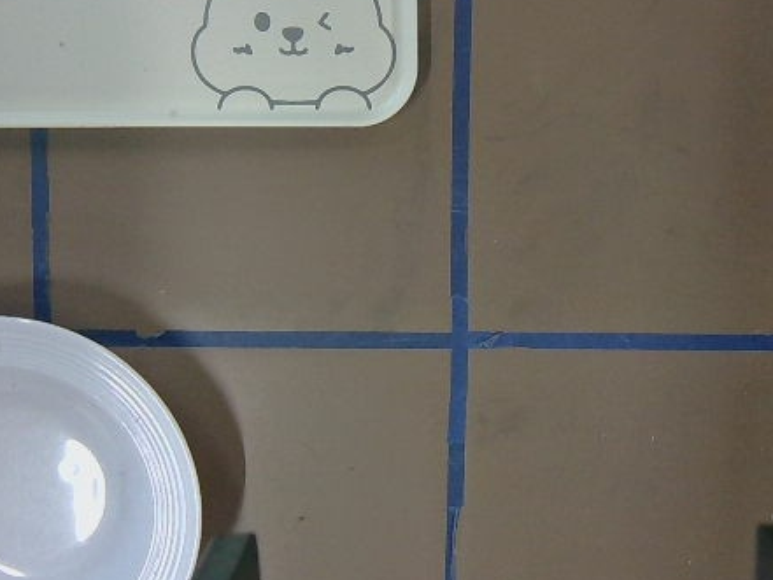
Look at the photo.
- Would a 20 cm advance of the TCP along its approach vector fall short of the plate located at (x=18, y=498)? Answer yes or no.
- Yes
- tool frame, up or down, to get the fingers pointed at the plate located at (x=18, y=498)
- Down
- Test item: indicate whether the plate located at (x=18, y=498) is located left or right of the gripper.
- Left
